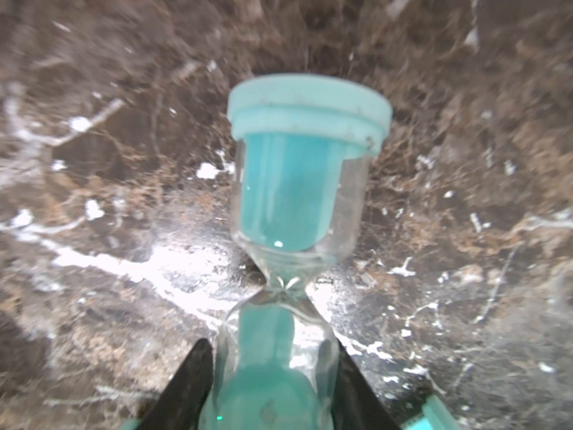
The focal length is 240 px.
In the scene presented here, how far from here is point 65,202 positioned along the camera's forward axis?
0.12 meters

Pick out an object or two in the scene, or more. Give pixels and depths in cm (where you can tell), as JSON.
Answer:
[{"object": "marble table", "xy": [37, 186], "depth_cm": 11.3}, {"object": "teal hourglass", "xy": [301, 178]}]

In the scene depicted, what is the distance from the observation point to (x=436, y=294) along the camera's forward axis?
0.453 feet

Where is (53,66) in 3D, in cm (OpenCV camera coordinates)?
(-10.7, -6.3, 10.2)

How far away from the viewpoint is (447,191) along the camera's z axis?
125mm

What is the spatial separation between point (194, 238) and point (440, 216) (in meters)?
0.13

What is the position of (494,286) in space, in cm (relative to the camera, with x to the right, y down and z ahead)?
(11.1, 3.6, 13.9)

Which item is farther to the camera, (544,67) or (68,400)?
(68,400)

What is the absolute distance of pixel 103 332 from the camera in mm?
133

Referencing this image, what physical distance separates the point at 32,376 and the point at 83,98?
16.1cm

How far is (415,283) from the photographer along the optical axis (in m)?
0.14

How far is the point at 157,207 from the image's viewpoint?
119 mm

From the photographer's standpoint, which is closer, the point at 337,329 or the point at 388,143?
the point at 388,143

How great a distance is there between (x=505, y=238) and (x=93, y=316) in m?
0.23

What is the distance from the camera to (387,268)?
0.437 ft

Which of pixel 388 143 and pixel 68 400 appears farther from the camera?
pixel 68 400

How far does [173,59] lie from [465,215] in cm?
15.7

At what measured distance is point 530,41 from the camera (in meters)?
0.11
